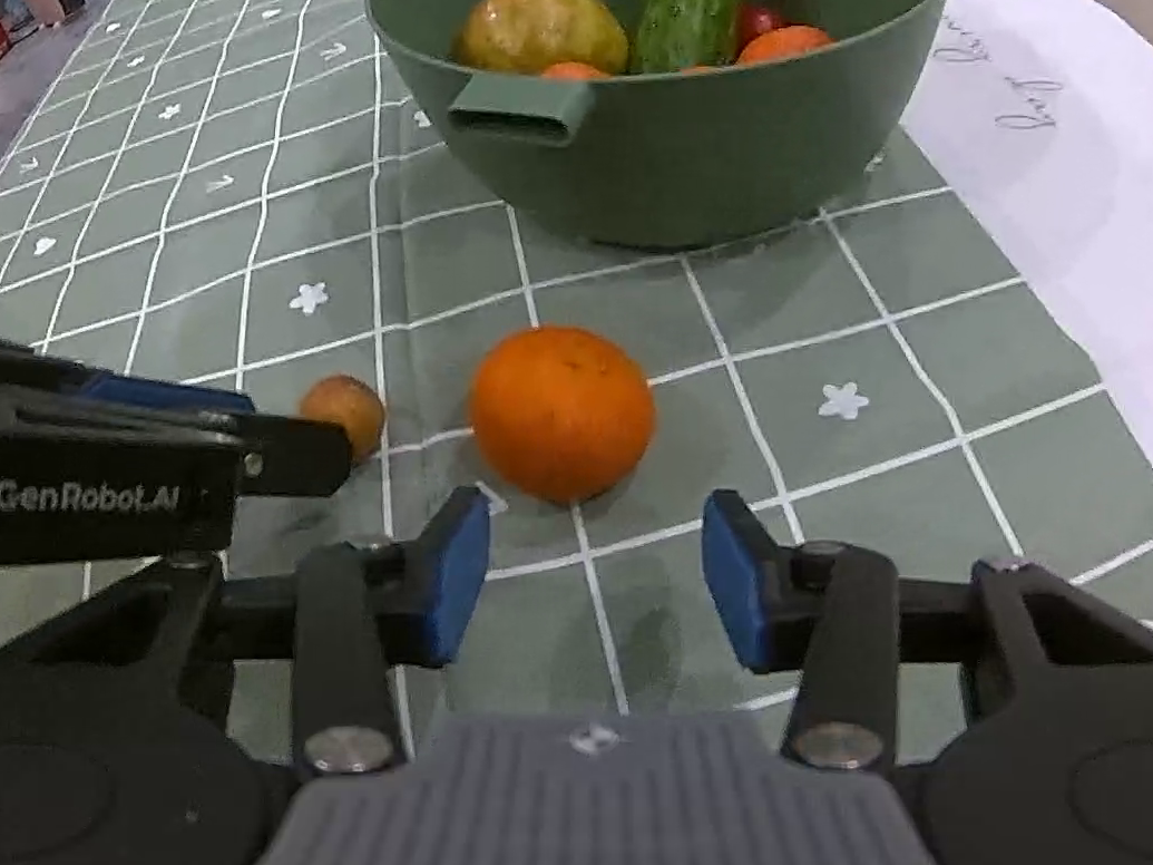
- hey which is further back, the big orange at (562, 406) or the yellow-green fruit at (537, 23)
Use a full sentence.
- Of the big orange at (562, 406) and the yellow-green fruit at (537, 23), the one sitting further away is the yellow-green fruit.
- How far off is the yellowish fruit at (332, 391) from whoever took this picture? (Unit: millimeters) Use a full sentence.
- The depth of the yellowish fruit at (332, 391) is 216 mm.
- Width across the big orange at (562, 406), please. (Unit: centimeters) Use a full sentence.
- Measured across, the big orange at (562, 406) comes to 4.4 cm.
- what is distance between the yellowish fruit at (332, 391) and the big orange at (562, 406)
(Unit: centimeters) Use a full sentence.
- A straight line from the yellowish fruit at (332, 391) to the big orange at (562, 406) would be 6.9 cm long.
